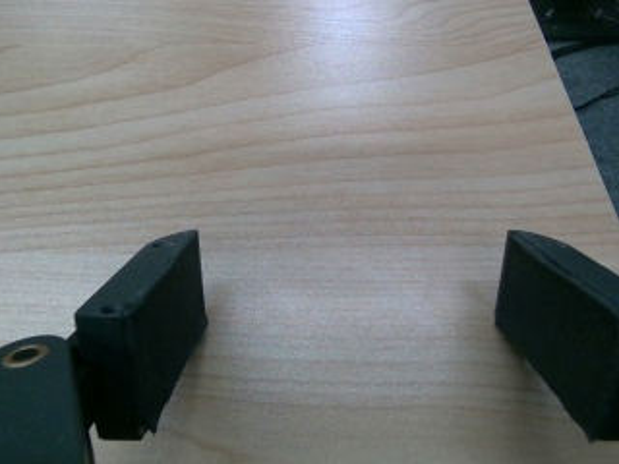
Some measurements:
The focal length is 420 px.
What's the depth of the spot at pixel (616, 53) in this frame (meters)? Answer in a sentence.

The spot at pixel (616, 53) appears at a camera distance of 1.120m.

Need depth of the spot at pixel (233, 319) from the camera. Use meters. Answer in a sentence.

Along the camera's viewing axis, the spot at pixel (233, 319) is 0.104m out.

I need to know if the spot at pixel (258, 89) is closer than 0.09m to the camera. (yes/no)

No

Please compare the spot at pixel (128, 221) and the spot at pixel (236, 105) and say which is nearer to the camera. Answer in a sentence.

Of the spot at pixel (128, 221) and the spot at pixel (236, 105), the shallower in depth is the spot at pixel (128, 221).

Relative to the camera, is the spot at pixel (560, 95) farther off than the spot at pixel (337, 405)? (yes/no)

Yes

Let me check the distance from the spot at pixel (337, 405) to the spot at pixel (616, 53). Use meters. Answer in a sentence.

Measured point to point, the spot at pixel (337, 405) and the spot at pixel (616, 53) are 1.420m apart.

